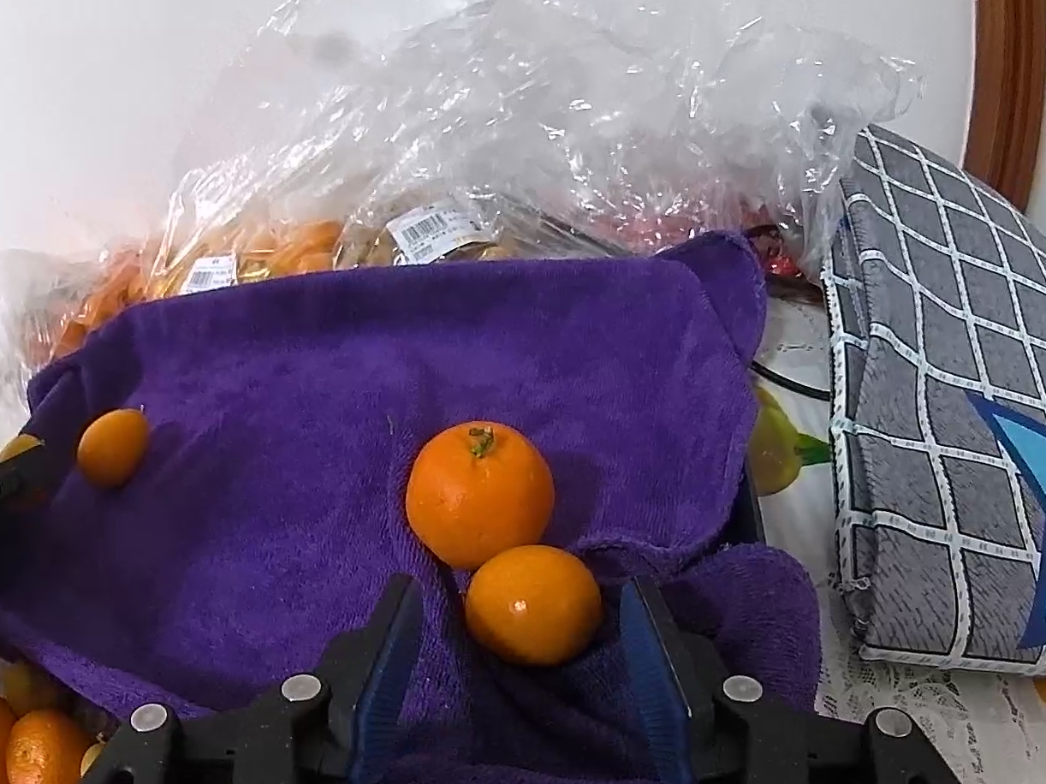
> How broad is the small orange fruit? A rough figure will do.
0.03 metres.
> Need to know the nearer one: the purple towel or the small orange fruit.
The small orange fruit.
